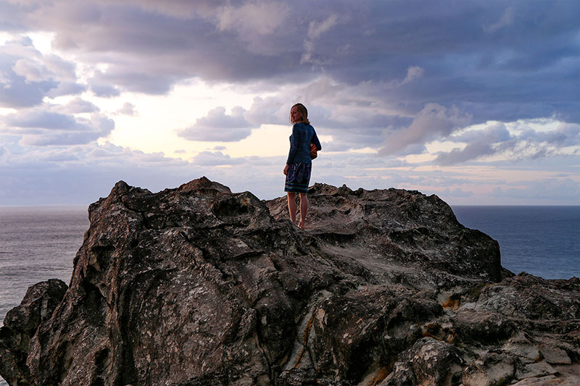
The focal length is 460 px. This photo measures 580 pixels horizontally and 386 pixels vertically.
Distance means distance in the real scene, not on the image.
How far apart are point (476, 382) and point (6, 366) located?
37.8 feet

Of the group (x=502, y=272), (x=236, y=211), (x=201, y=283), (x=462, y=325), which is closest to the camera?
(x=462, y=325)

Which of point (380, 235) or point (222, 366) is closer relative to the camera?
point (222, 366)

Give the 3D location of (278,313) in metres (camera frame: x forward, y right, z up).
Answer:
(8.49, -0.21, -2.20)

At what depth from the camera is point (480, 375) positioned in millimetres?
6504

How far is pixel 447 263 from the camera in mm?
13039

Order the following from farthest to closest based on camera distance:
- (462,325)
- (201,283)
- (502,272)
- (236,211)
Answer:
(502,272)
(236,211)
(201,283)
(462,325)

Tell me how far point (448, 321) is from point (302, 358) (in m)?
2.58

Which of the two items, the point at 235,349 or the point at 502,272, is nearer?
the point at 235,349

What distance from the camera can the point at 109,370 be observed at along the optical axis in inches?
366

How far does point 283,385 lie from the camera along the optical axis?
7887 mm

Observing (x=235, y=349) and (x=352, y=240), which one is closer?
(x=235, y=349)

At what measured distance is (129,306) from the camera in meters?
9.27

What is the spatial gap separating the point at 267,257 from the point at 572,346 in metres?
5.65

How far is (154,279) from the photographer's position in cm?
941

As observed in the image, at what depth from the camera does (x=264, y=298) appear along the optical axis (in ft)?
28.8

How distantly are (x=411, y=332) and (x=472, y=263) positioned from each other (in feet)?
23.6

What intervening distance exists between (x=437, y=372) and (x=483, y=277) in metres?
7.70

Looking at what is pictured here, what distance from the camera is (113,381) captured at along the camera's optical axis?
895 centimetres

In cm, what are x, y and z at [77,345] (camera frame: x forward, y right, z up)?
(1024, -470, -336)

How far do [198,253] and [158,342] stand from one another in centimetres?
186

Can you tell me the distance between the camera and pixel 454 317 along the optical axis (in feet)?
26.5

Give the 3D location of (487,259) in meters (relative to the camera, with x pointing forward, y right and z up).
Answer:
(14.13, 6.02, -2.03)
